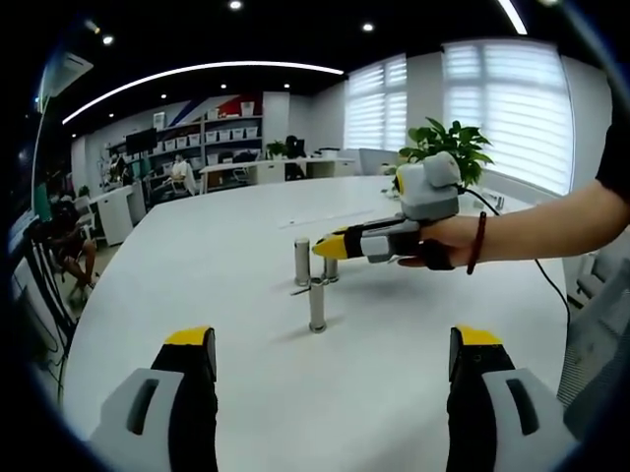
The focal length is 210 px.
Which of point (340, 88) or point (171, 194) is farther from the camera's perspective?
point (340, 88)

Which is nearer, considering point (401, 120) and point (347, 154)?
point (401, 120)

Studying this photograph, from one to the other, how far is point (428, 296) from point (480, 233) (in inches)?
4.61

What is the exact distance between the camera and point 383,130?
3.267 m

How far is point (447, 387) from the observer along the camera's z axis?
13.0 cm

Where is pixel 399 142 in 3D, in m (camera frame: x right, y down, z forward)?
(1.186, -1.599, 3.021)

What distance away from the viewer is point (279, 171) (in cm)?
286.9

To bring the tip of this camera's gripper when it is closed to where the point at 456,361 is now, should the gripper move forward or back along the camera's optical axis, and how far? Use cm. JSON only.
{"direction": "back", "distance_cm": 4.3}

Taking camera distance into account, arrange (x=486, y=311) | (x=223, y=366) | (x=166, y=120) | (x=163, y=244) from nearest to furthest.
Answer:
(x=223, y=366), (x=486, y=311), (x=163, y=244), (x=166, y=120)

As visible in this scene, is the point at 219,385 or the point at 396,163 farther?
the point at 396,163

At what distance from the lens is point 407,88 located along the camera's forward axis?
8.031 ft

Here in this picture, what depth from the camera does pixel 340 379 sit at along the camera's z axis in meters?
0.153

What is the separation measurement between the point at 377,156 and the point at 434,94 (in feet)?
5.620

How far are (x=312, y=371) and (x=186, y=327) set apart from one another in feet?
0.507

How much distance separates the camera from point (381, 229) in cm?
23.4

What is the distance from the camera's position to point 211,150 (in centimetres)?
421.4

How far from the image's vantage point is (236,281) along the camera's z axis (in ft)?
0.914

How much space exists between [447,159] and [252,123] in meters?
5.576

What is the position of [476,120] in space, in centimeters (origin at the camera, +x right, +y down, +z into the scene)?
(180.8, -143.4, 171.4)

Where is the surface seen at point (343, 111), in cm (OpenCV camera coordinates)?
(36.8, -294.2, 414.9)

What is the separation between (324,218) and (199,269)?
0.327 m

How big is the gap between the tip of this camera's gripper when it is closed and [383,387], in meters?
0.088

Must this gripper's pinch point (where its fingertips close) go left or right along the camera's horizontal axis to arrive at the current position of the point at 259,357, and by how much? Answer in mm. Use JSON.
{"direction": "left", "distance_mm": 69}

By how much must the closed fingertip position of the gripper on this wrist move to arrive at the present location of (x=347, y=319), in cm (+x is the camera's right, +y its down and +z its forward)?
(2.0, 3.2, 10.8)

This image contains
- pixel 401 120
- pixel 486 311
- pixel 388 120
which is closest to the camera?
pixel 486 311

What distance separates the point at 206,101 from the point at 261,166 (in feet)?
11.395

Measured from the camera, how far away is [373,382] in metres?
0.149
